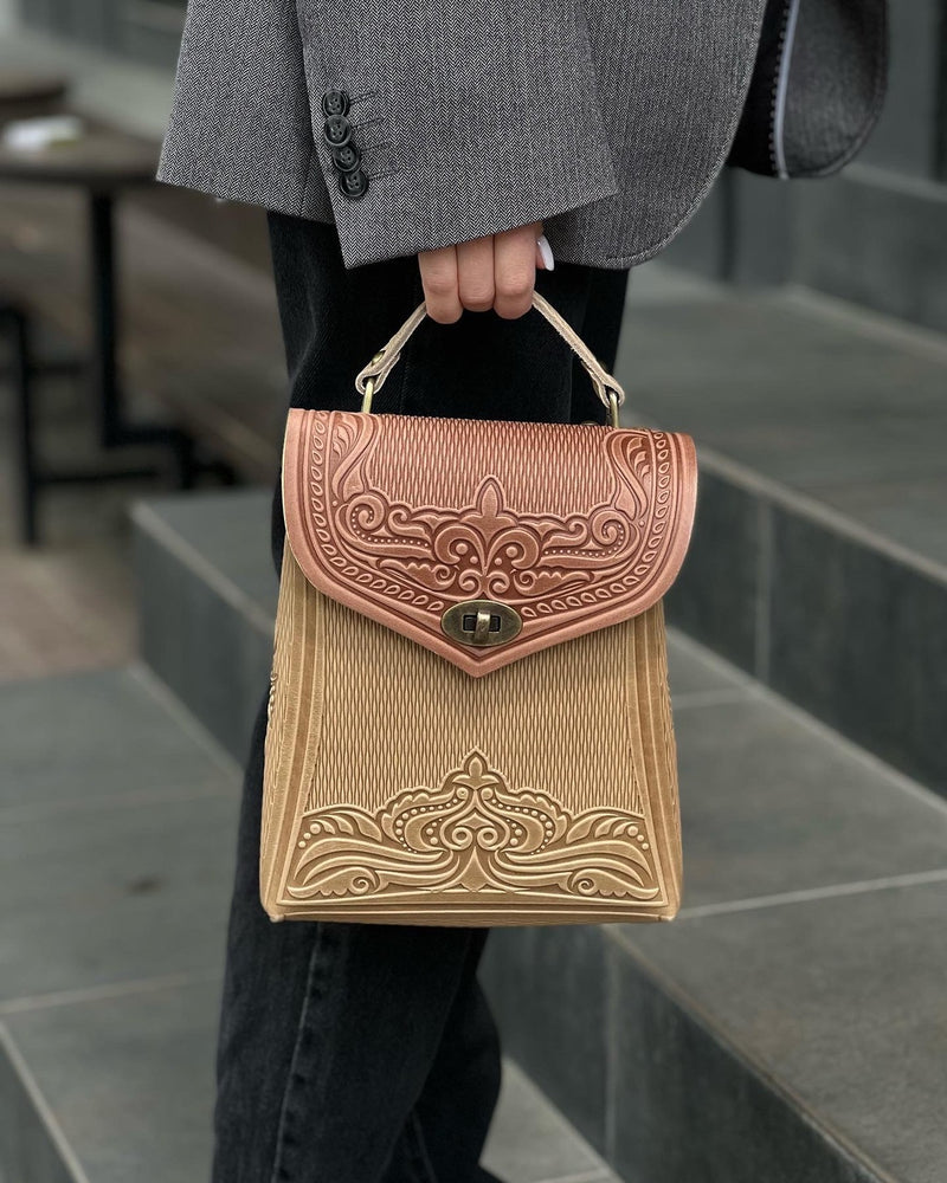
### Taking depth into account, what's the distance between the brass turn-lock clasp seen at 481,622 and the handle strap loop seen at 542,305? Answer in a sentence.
It's about 17 centimeters.

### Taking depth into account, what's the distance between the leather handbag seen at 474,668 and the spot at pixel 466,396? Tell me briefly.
Approximately 15 centimeters.

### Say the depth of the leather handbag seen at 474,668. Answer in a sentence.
It's roughly 161 centimeters from the lens.

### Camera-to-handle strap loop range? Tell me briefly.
159 centimeters from the camera.

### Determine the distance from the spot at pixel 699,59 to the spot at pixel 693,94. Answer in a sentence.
My estimate is 2 centimeters.

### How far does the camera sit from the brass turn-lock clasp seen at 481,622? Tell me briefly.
Looks like 160 centimeters.

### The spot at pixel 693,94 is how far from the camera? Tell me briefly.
161 centimeters from the camera.

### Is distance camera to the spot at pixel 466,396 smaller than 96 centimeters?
no

